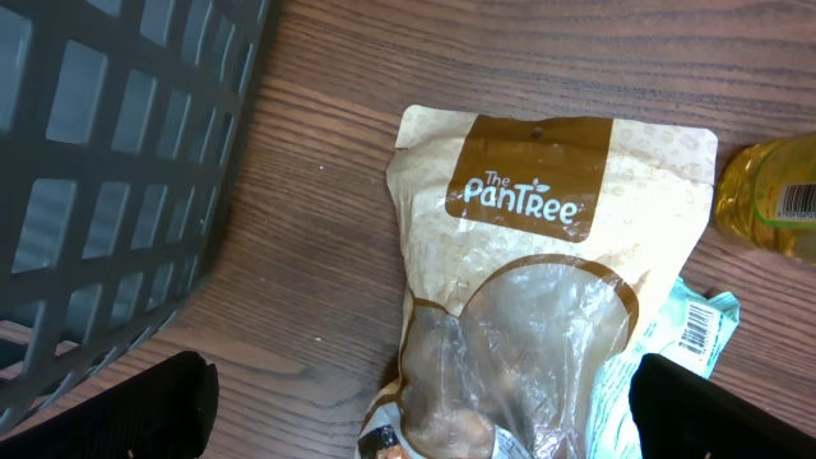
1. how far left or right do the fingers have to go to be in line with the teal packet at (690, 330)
The sideways correction needed to align the end effector with the teal packet at (690, 330) is 14.8 cm right.
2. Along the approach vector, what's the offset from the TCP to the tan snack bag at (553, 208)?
In the gripper's forward direction, the gap from the tips to the tan snack bag at (553, 208) measures 10.9 cm.
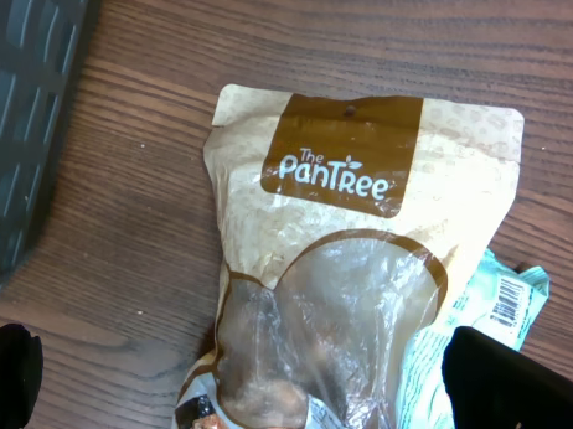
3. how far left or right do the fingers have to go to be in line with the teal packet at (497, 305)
The sideways correction needed to align the end effector with the teal packet at (497, 305) is 14.5 cm right.
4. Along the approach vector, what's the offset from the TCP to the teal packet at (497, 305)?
In the gripper's forward direction, the gap from the tips to the teal packet at (497, 305) measures 9.9 cm.
